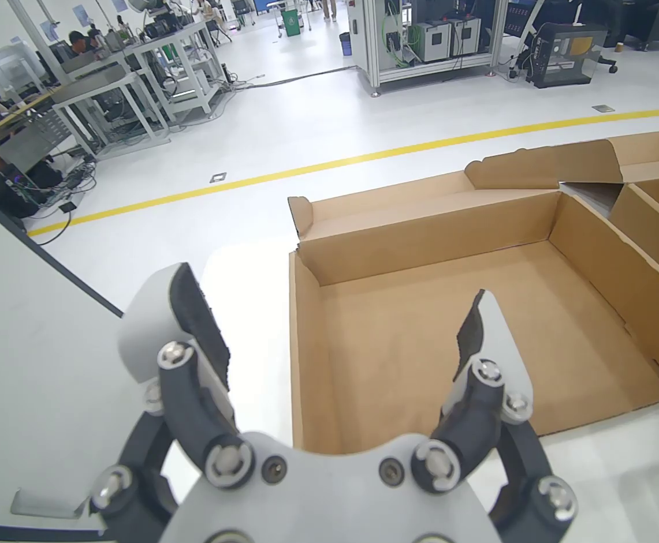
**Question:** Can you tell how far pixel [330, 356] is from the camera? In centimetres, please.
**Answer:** 28.9 cm.

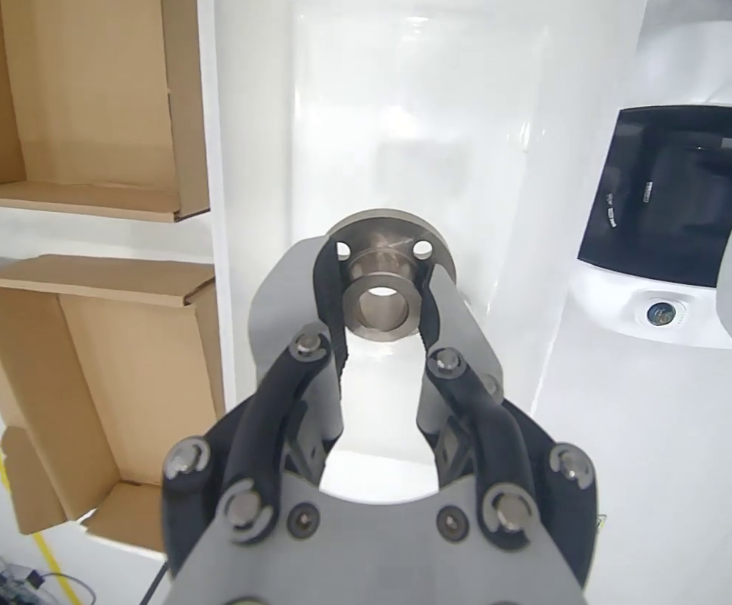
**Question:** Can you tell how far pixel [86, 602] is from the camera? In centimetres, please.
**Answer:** 245.3 cm.

